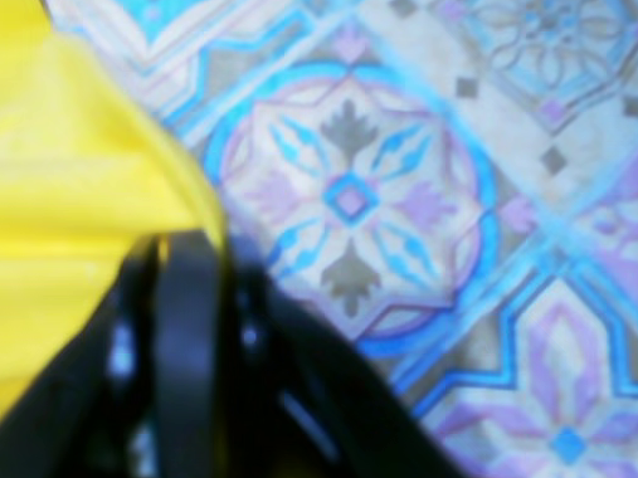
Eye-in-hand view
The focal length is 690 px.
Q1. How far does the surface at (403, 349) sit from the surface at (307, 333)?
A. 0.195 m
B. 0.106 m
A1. B. 0.106 m

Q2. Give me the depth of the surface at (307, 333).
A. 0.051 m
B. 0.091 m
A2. B. 0.091 m

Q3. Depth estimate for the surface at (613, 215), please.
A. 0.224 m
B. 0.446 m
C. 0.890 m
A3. A. 0.224 m

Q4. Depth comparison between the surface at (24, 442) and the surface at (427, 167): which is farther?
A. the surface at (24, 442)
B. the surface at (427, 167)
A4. B. the surface at (427, 167)

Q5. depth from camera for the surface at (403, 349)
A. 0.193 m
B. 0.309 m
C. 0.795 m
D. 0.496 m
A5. A. 0.193 m

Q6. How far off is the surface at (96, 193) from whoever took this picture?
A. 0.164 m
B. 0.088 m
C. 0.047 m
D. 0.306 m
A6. A. 0.164 m

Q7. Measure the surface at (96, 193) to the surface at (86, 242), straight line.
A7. 0.012 m.

